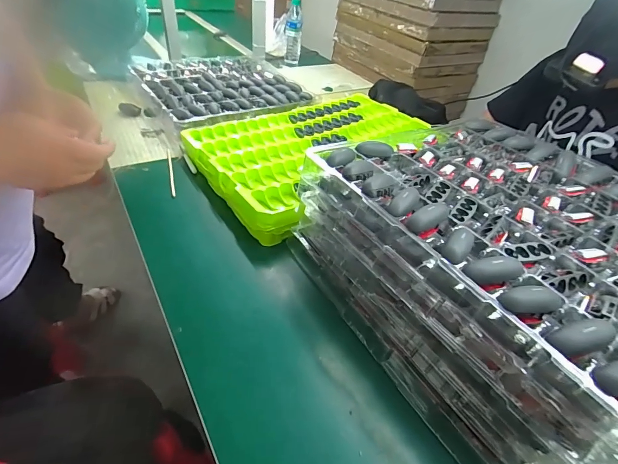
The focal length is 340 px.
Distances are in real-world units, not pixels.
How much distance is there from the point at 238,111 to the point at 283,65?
0.577m

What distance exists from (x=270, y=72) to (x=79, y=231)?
1.078 m

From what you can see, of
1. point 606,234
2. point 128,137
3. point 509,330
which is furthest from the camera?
point 128,137

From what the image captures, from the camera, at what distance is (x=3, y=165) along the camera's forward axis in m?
0.380

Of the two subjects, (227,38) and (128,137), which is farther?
(227,38)

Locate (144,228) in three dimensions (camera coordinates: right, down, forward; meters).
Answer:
(-0.299, -0.006, 0.614)

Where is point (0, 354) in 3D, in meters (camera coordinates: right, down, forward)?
(-0.736, 0.293, 0.802)

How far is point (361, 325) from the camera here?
19.30 inches

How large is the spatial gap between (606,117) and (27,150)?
3.801ft

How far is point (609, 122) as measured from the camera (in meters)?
0.822

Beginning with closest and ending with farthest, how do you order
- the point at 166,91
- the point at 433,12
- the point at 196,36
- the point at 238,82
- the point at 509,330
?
1. the point at 509,330
2. the point at 166,91
3. the point at 238,82
4. the point at 433,12
5. the point at 196,36

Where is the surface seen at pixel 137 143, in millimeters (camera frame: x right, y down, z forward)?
(-411, -211, 806)

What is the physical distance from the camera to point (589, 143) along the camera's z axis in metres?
0.855

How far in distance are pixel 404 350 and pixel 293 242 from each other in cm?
27.4

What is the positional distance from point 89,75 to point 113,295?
77.9 centimetres

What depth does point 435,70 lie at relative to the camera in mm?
1505

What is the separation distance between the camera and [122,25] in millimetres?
1046

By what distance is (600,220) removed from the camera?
46.7 centimetres

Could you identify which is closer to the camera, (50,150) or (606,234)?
(50,150)

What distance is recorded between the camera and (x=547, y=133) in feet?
3.057

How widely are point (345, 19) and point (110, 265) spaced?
1.654m

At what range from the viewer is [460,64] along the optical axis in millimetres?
1585
